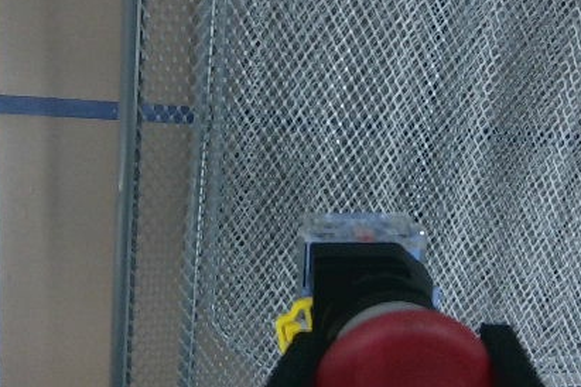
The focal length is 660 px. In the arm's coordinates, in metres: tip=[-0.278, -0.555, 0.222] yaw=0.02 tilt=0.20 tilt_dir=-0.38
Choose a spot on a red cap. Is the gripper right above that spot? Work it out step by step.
Red cap: pixel (400, 382)
Going straight down, the gripper lands at: (397, 365)
Gap right in the image: about -0.005 m
Gap up in the image: about 0.011 m (as if seen from straight overhead; perspective puts the point's pixel below the landing spot)
Image right, in the arm's axes = (cos(yaw), sin(yaw)) = (cos(0.02), sin(0.02)) = (1.000, 0.020)
Image up, in the arm's axes = (-sin(yaw), cos(yaw)) = (-0.020, 1.000)
Move = gap right * image right + gap up * image up = -0.005 * (1.000, 0.020) + 0.011 * (-0.020, 1.000) = (-0.005, 0.011) m
Target = tip + move = (-0.278, -0.555) + (-0.005, 0.011) = (-0.283, -0.544) m
Distance to move = sqrt((-0.005)^2 + 0.011^2) = 0.012 m
Lined up (within 0.02 m)? 0.012 < 0.02, so yes
